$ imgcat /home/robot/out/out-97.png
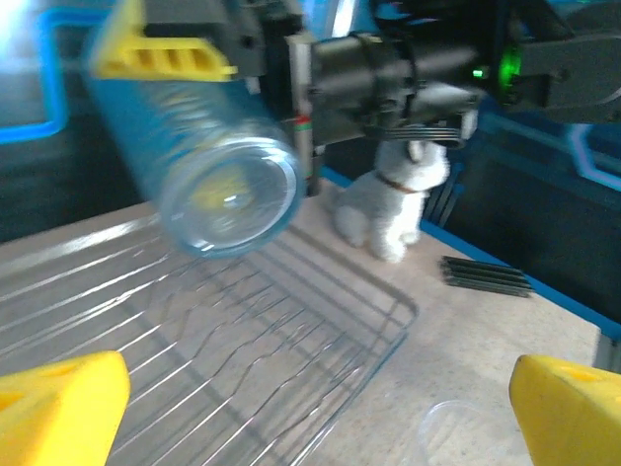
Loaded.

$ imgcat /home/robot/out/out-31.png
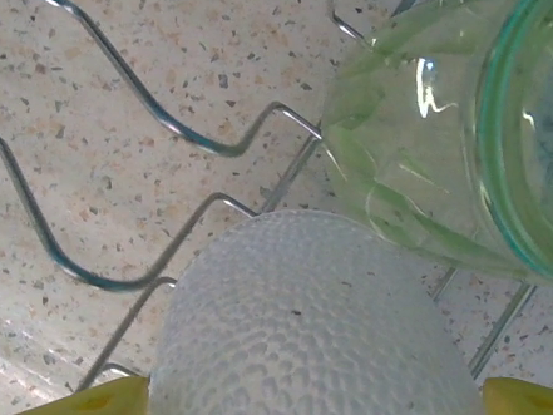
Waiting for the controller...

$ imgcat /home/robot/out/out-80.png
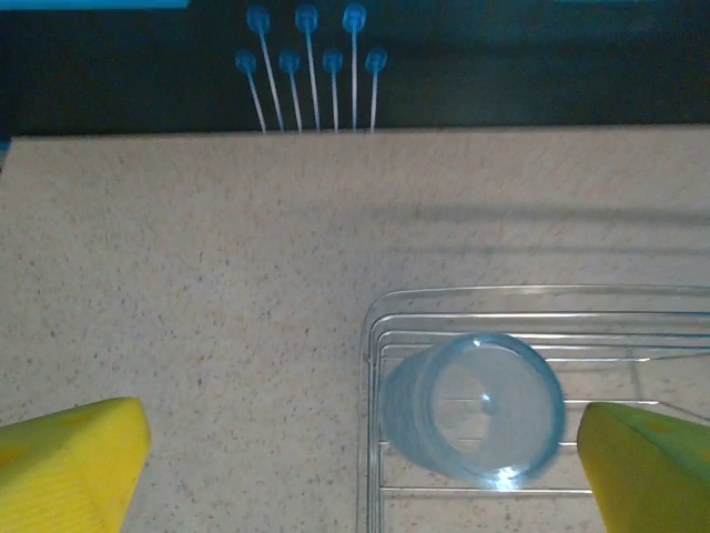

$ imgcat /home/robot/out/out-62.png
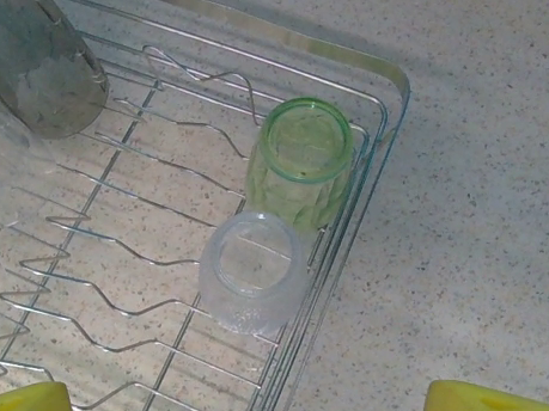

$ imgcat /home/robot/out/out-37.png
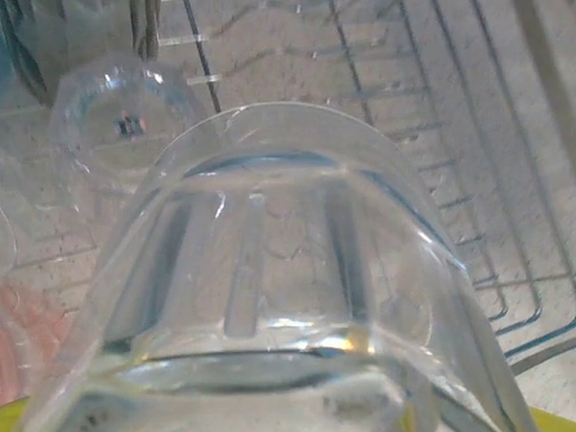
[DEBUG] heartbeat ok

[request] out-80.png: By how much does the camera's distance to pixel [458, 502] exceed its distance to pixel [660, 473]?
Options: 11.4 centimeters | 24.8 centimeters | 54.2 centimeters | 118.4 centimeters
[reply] 24.8 centimeters
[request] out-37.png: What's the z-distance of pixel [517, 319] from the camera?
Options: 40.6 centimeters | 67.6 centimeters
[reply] 40.6 centimeters
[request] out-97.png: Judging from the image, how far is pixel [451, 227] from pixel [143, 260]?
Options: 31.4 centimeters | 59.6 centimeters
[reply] 59.6 centimeters
